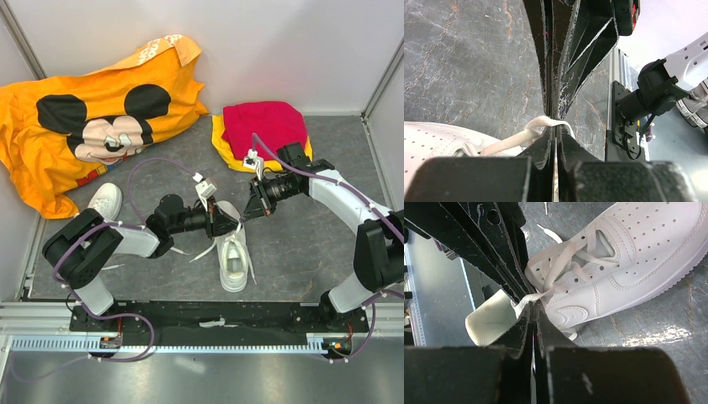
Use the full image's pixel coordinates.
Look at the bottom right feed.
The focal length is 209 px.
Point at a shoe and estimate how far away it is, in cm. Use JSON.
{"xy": [633, 248], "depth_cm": 17.4}
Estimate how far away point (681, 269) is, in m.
0.181
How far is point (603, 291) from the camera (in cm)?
20.0
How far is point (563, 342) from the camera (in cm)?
8.2
